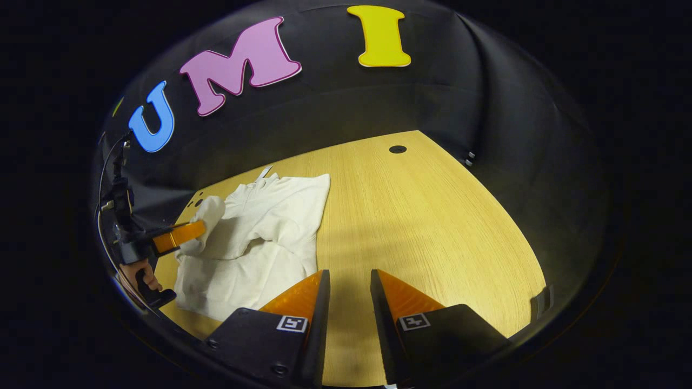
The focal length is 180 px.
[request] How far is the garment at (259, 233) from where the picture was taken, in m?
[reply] 0.308 meters
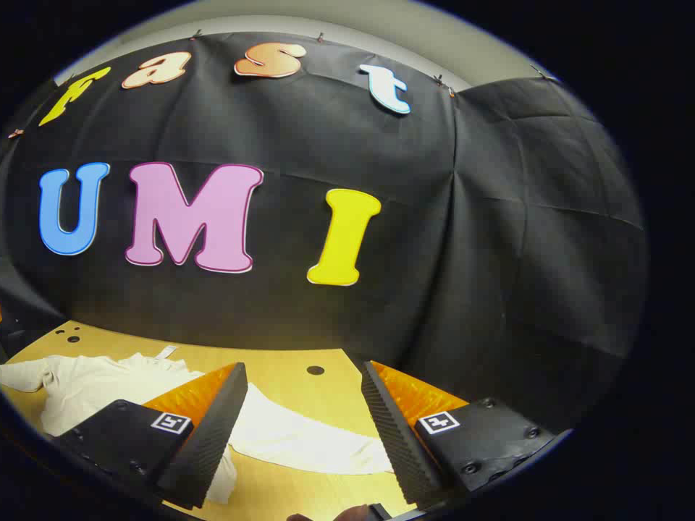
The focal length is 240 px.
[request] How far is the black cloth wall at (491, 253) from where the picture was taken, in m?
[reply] 0.639 meters
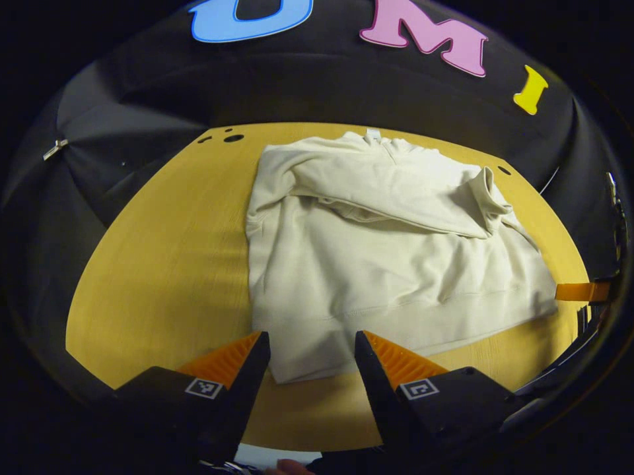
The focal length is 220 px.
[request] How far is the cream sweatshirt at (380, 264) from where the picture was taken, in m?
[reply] 0.213 meters
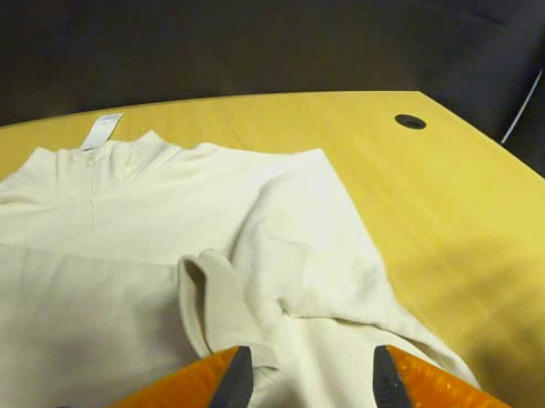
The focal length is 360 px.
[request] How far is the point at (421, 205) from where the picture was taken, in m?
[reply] 0.359 meters
